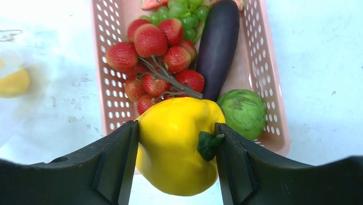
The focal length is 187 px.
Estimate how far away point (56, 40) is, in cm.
34.5
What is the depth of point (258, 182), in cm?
6.6
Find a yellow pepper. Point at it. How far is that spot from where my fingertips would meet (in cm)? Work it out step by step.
Where the fingertips would meet: pixel (176, 125), depth ≈ 14.9 cm
Yellow pepper: pixel (170, 145), depth ≈ 12.0 cm
Forward = object depth - fingertip depth = 12.0 - 14.9 = -2.9 cm
Right of the fingertips ≈ -0.3 cm
Down from the fingertips ≈ 1.0 cm
Straight-line distance = √(forward² + right² + down²) = √((-2.9)² + (-0.3)² + 1.0²) = 3.1 cm
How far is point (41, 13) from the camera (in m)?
0.353
